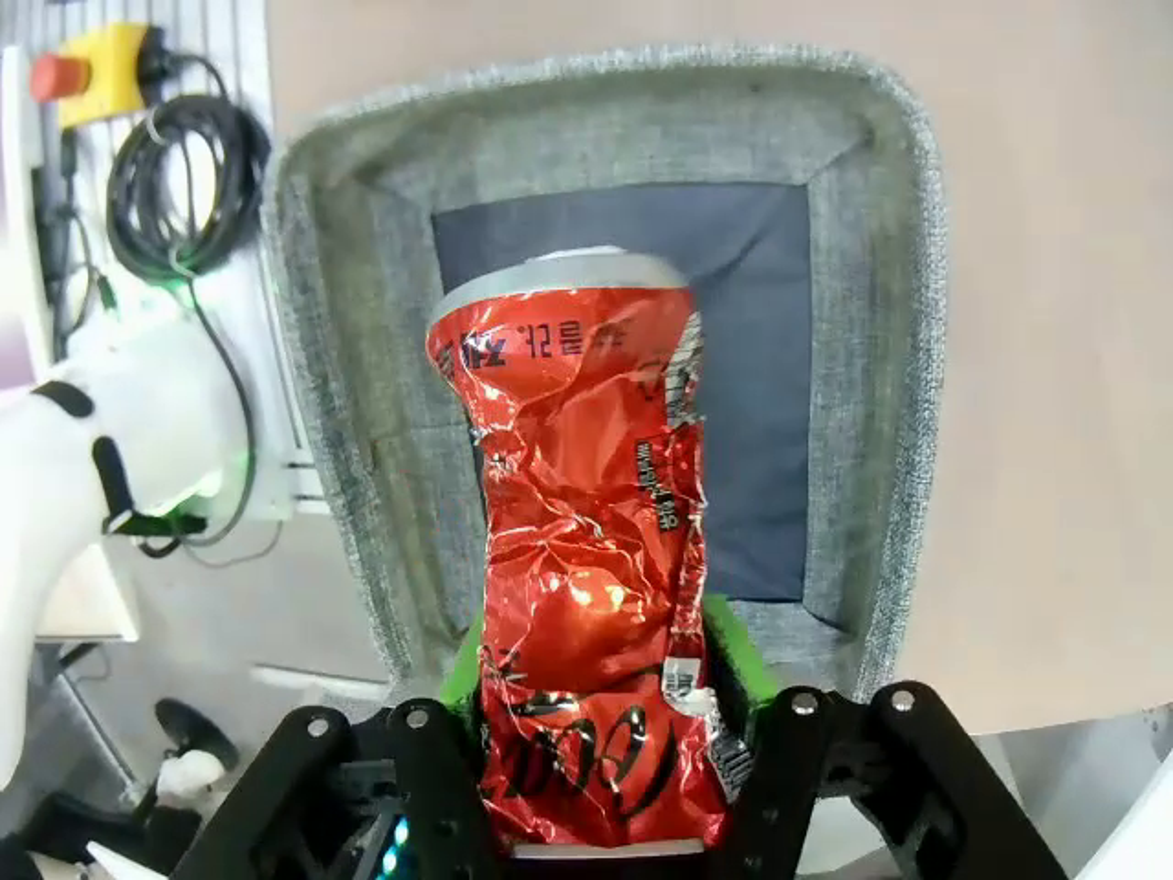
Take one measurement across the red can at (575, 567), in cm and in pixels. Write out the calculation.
Actual size ≈ 4.1 cm
Endpoints: (486, 572), (704, 560)
Size in the image = √((704 − 486)² + (572 − 560)²) = 218 px
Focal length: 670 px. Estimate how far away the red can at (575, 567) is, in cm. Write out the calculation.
Distance = focal length × actual size / size in the image = 670 × 4.1 / 218 = 12.6 cm
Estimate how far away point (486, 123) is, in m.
0.242
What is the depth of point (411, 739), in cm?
10.3
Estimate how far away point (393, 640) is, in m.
0.291
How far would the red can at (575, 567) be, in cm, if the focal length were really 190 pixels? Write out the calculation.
Distance = focal length × actual size / size in the image = 190 × 4.1 / 218 = 3.6 cm
